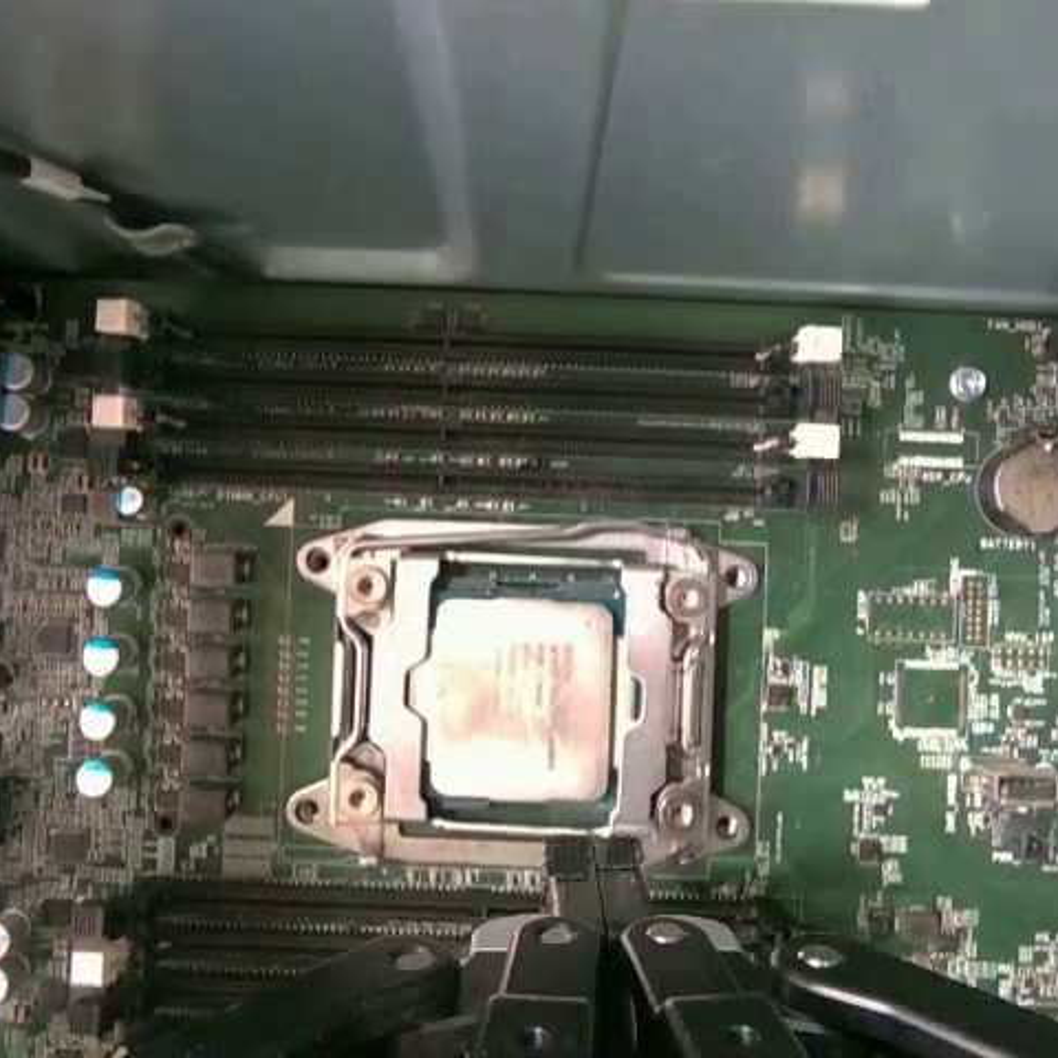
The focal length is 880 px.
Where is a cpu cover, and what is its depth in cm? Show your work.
Location: (655, 695)
Edge pixels: (335, 684), (711, 701)
Size in the image = √((711 − 335)² + (701 − 684)²) = 376 px
True size ≈ 8.3 cm
Depth = focal length × true size / size in the image = 880 × 8.3 / 376 = 19.4 cm
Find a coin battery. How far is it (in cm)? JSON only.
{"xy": [1037, 479], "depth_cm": 19.3}
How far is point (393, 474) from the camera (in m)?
0.195
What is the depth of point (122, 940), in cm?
17.8
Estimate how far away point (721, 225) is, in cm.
16.3
